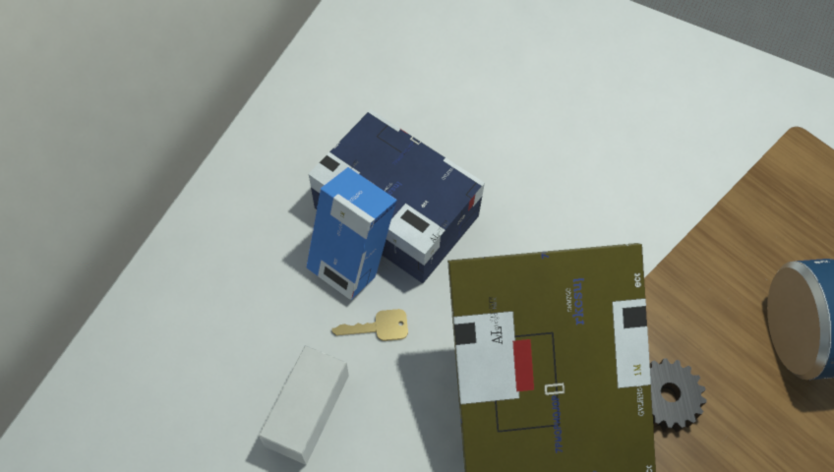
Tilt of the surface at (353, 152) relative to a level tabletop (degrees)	0°
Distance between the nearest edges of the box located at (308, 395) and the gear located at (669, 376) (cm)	20.8 cm
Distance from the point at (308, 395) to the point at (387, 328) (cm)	8.6 cm
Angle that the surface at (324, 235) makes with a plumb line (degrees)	18°
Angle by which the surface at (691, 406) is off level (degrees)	0°
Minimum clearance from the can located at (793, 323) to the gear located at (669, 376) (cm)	6.4 cm
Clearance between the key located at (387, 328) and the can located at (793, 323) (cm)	27.4 cm
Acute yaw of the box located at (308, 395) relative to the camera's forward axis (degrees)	21°
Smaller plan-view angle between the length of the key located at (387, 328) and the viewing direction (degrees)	82°
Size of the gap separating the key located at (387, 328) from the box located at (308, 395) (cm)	2.5 cm
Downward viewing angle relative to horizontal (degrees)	63°
